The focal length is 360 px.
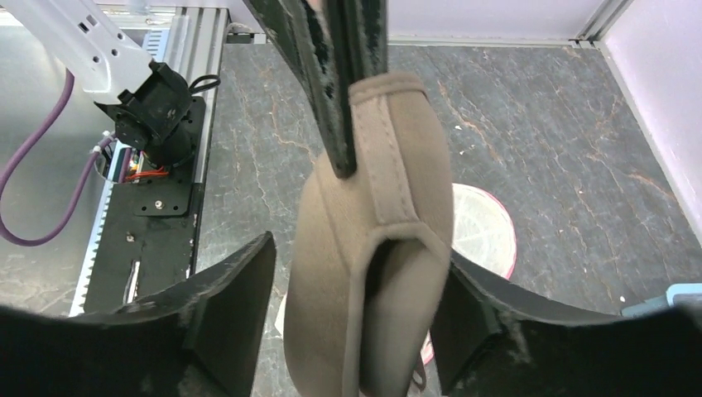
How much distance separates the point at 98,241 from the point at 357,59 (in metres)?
0.494

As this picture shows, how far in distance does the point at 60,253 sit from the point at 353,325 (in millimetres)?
500

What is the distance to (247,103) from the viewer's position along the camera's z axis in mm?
560

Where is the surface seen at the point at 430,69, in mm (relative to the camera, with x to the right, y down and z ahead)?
(142, -228, 622)

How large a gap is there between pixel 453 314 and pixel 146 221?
464mm

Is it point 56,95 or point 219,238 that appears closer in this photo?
point 219,238

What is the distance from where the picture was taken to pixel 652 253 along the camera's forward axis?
19.63 inches

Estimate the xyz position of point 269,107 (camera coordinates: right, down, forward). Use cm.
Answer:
(-12.5, -14.4, 56.0)

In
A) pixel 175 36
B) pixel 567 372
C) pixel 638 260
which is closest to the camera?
pixel 567 372

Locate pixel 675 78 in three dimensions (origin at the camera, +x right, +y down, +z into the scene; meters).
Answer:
(0.526, -0.196, 0.572)

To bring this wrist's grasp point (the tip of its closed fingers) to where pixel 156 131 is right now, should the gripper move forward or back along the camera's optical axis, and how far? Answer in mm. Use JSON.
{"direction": "forward", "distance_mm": 245}

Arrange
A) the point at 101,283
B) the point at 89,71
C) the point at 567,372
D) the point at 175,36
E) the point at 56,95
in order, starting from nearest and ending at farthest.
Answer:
1. the point at 567,372
2. the point at 89,71
3. the point at 101,283
4. the point at 56,95
5. the point at 175,36

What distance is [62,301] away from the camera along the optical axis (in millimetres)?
412

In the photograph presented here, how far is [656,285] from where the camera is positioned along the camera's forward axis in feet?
1.568

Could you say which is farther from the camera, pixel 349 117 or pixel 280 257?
pixel 280 257

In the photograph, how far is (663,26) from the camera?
592 millimetres

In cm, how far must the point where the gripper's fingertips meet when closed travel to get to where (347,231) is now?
5.9

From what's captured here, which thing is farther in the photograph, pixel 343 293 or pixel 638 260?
pixel 638 260

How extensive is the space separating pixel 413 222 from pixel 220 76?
0.587m

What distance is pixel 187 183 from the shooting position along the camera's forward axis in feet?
1.584

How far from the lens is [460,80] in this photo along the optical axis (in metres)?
0.615

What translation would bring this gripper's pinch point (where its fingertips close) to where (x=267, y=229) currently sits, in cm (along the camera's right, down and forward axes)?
(-10.6, 2.3, 32.3)

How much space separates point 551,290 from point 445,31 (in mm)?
487

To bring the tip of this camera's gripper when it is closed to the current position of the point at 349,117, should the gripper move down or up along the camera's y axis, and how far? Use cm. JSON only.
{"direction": "up", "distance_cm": 3.6}

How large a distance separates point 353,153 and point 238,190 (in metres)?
0.437

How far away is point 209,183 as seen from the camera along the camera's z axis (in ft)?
1.630

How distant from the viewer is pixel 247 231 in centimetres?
47.0
